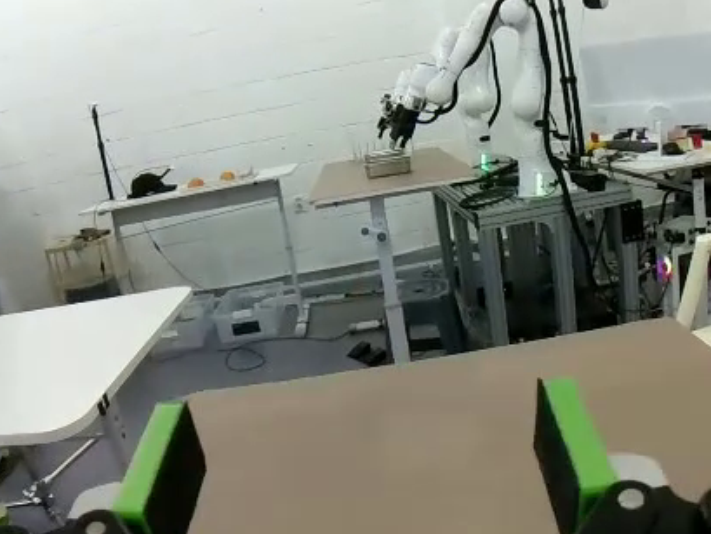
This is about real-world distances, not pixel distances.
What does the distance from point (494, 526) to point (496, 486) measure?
0.05m

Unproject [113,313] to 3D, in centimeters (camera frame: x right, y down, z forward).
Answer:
(-45.7, 9.3, 113.7)

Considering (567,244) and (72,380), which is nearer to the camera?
(72,380)

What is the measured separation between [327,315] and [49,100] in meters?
2.50

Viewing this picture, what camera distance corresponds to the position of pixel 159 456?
0.12 metres

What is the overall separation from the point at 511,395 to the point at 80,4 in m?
4.35

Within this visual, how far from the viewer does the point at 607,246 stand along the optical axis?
2.52 meters

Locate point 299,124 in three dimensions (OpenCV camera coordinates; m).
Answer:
(-0.378, -0.962, 4.188)

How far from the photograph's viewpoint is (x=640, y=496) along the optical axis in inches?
3.82

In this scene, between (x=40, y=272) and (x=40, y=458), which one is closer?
(x=40, y=458)

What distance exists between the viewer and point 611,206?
2347 mm

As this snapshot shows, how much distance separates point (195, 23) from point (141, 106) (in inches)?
26.93

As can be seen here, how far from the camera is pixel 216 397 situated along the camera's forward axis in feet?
2.32

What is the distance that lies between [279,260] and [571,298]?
2440mm

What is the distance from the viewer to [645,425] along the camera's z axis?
0.50 meters

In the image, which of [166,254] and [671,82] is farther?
[166,254]

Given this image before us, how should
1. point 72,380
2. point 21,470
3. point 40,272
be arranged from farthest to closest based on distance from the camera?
point 40,272 > point 21,470 > point 72,380

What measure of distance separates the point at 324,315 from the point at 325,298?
1.018 ft

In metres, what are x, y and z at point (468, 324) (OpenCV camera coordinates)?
(0.493, 0.253, 2.726)

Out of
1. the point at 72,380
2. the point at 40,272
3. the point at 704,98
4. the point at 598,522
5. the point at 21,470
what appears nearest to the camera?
the point at 598,522

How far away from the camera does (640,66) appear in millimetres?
2384

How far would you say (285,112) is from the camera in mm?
4161

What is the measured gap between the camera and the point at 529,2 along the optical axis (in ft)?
6.79
